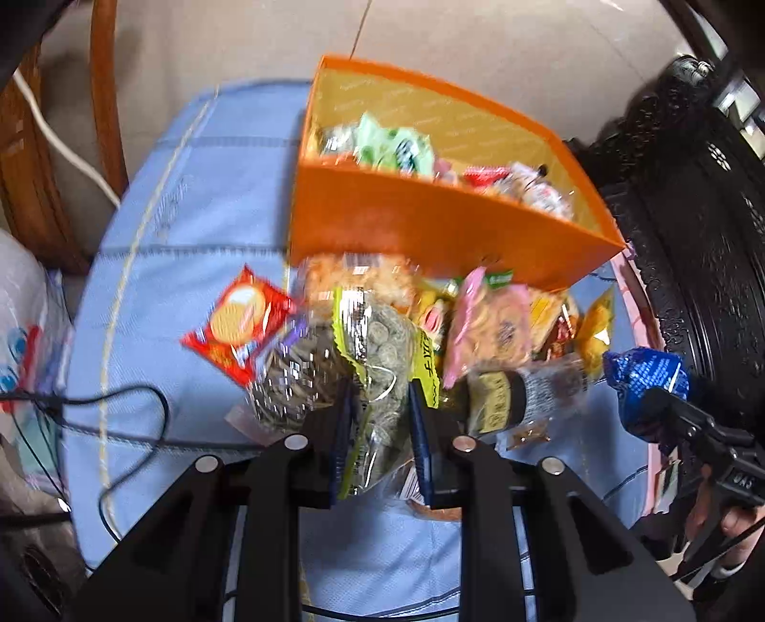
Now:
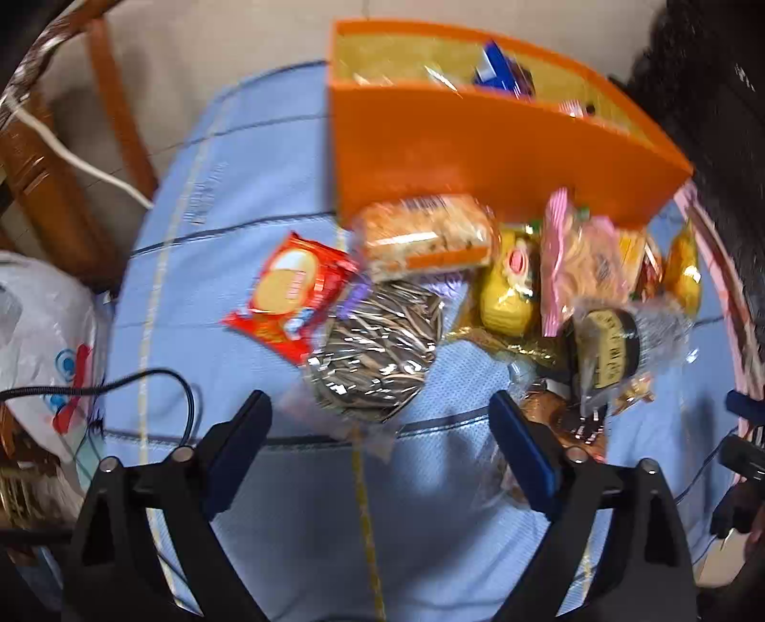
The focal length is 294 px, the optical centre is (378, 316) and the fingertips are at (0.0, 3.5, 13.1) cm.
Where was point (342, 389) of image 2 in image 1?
[276, 411]
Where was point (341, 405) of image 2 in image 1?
[274, 423]
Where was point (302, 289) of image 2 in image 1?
[250, 323]
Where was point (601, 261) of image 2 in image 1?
[506, 328]
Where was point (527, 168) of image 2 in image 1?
[460, 237]
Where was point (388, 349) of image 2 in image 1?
[316, 383]
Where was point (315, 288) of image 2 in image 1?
[261, 323]
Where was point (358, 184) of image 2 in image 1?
[309, 234]
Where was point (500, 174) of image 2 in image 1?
[434, 241]
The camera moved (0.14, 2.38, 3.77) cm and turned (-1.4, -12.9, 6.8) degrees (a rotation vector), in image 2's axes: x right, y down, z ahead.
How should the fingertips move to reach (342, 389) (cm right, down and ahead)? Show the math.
In image 1: (276, 411)
Lens distortion: too large to triangulate
Depth ~ 14.6 cm
Right of the camera = (x - centre x) * depth / focal length = (342 - 378) * 14.6 / 294 = -1.8 cm
Down from the camera = (y - centre y) * depth / focal length = (389 - 316) * 14.6 / 294 = 3.6 cm
Offset = (right, down, depth) - fingertips = (-1.8, 3.6, 14.6) - (0.0, 3.5, 13.1) = (-1.8, 0.1, 1.5) cm
Between the fingers? maybe
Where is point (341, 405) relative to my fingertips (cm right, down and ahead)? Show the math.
In image 1: (274, 423)
Lens distortion: too large to triangulate
Depth ~ 15.1 cm
Right of the camera ~ -2.0 cm
Down from the camera ~ 4.8 cm
Offset = (right, down, depth) - fingertips = (-2.0, 4.8, 15.1) - (0.0, 3.5, 13.1) = (-2.0, 1.3, 2.0) cm
Between the fingers? no
